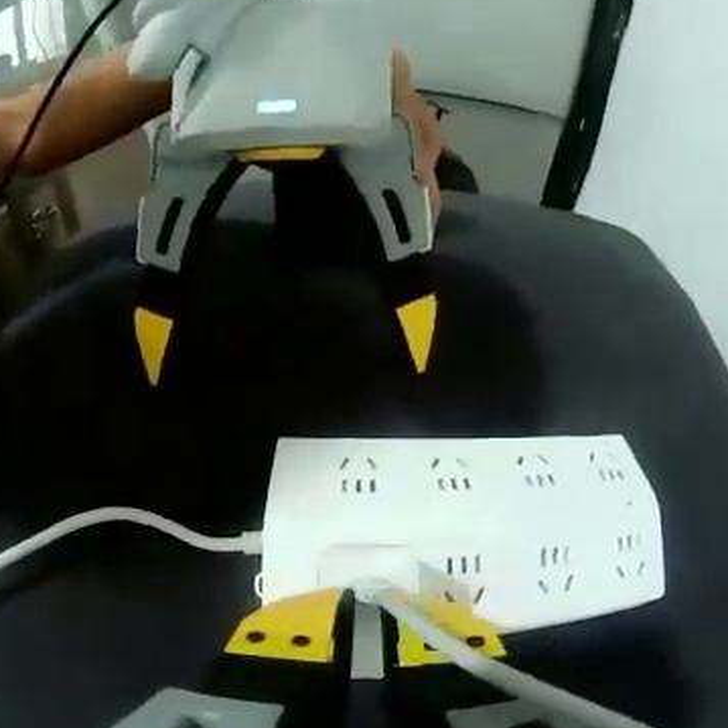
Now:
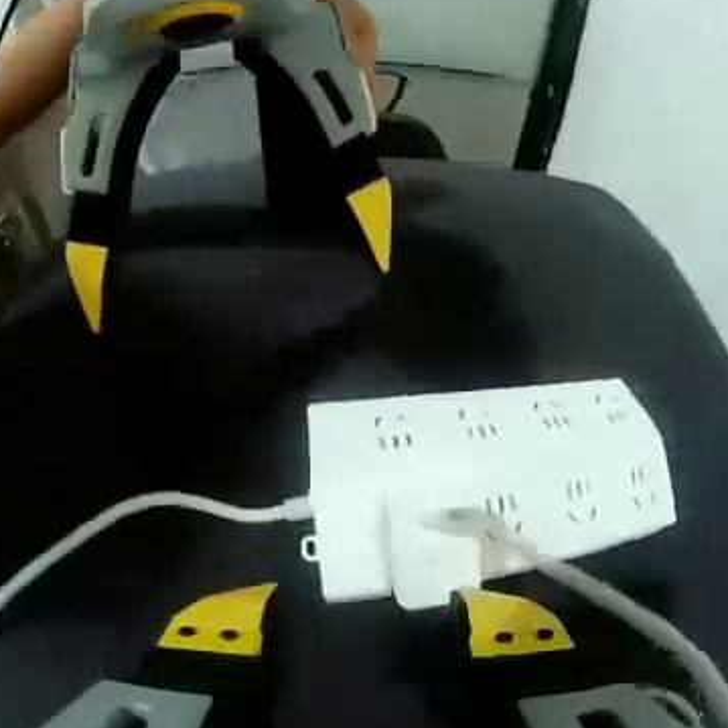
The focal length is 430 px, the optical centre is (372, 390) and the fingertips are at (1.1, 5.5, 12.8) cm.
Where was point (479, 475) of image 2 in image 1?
[443, 531]
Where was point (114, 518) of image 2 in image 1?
[79, 525]
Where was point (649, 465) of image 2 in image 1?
[641, 532]
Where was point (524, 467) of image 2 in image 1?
[496, 527]
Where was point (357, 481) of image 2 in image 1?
[311, 524]
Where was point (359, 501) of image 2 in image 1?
[310, 546]
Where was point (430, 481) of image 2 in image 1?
[389, 533]
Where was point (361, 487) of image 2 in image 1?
[314, 531]
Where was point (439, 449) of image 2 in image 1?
[403, 499]
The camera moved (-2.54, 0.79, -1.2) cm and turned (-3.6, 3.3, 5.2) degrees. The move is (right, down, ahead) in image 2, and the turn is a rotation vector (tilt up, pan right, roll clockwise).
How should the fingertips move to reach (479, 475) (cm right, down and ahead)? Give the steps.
In image 1: (443, 531)
Lens distortion: small
Corrected for the turn = (443, 531) rotated by (3.6, -3.3, -5.2) degrees = (428, 495)
Disparity in x = 428 − 479 = -51 px
Pixels from centre = 428 − 372 = 56 px
Depth = (focal length × move right − pixels from centre × move ahead) ÷ disparity = (430 × (-2.54) − 56 × (-1.2)) ÷ (-51) = (-1092.2 − (-67.2)) ÷ (-51) = -1025 ÷ (-51) = 20.1 cm
Right of the camera ≈ 5.2 cm
Down from the camera ≈ 4.1 cm
From the fingertips = (right, down, depth) − fingertips = (5.2, 4.1, 20.1) − (1.1, 5.5, 12.8) = (4.1, -1.4, 7.3) cm
Between the fingers? no
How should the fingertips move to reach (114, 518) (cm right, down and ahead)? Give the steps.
In image 1: (79, 525)
Lens distortion: too large to triangulate
Depth by eye ≈ 18.4 cm
Right of the camera ≈ -13.2 cm
Down from the camera ≈ 6.5 cm
From the fingertips = (right, down, depth) − fingertips = (-13.2, 6.5, 18.4) − (1.1, 5.5, 12.8) = (-14.3, 1.0, 5.6) cm
Between the fingers? no
